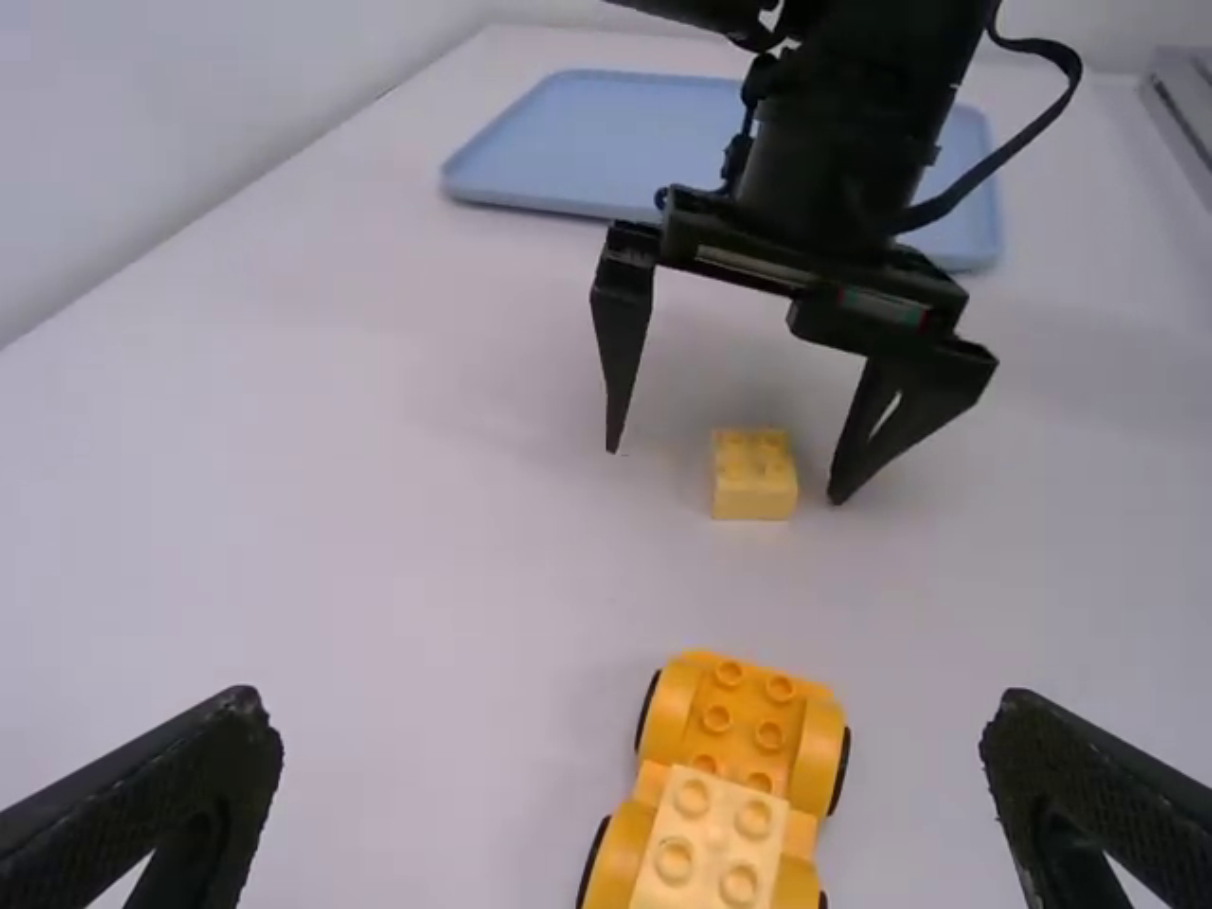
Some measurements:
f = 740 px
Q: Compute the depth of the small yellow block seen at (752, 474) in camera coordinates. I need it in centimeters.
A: About 29.9 centimeters.
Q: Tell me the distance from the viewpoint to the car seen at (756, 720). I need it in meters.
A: I'd say 0.223 meters.
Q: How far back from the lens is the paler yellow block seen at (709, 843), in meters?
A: 0.180 meters.
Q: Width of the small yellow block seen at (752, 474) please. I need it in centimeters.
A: Maybe 3.4 centimeters.
